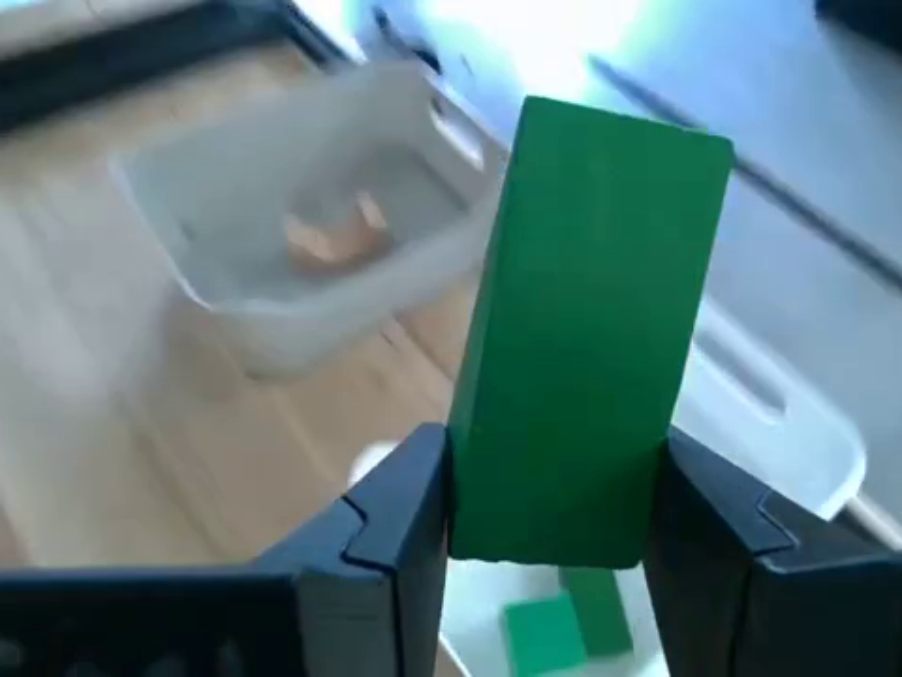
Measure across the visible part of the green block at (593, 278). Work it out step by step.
Physical size ≈ 6.3 cm
Edge pixels: (528, 560), (631, 117)
Apparent size = √((631 − 528)² + (560 − 117)²) = 455 px
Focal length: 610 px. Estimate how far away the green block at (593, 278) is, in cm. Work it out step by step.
Depth = focal length × physical size / apparent size = 610 × 6.3 / 455 = 8.4 cm
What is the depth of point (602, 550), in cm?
8.8
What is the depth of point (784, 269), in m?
1.62
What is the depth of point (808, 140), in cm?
194.1
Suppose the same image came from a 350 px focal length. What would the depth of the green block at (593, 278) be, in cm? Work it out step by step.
Depth = focal length × physical size / apparent size = 350 × 6.3 / 455 = 4.8 cm
